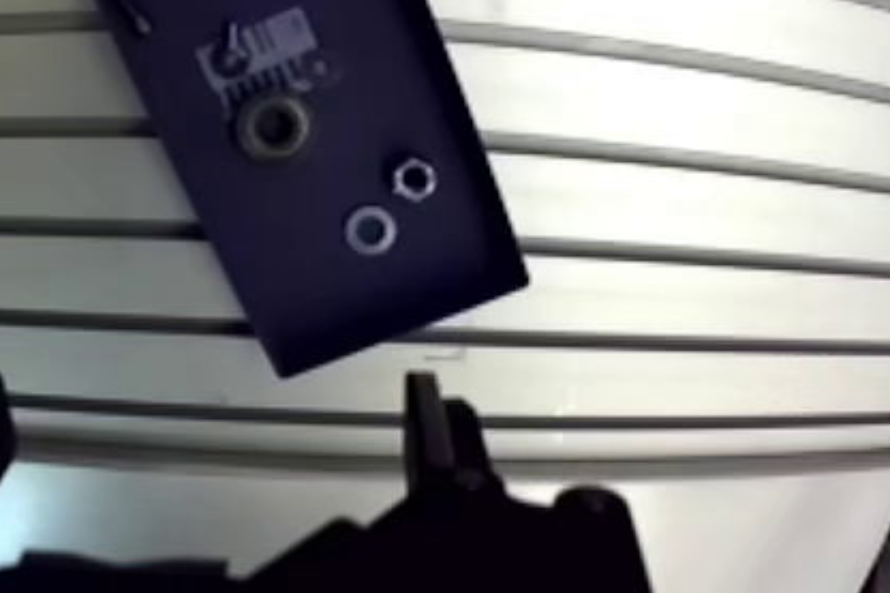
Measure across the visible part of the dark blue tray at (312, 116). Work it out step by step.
Actual span: about 12.9 cm
Edges: (181, 177), (446, 56)
Span in the image = sqrt((446 - 181)^2 + (177 - 56)^2) = 291 px
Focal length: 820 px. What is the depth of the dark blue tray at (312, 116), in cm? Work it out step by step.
Depth = focal length * actual span / span in the image = 820 * 12.9 / 291 = 36.4 cm
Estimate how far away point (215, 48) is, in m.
0.345
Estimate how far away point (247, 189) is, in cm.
37.2
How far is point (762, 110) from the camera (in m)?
0.365
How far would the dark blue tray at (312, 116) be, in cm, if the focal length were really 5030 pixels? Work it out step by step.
Depth = focal length * actual span / span in the image = 5030 * 12.9 / 291 = 223.0 cm
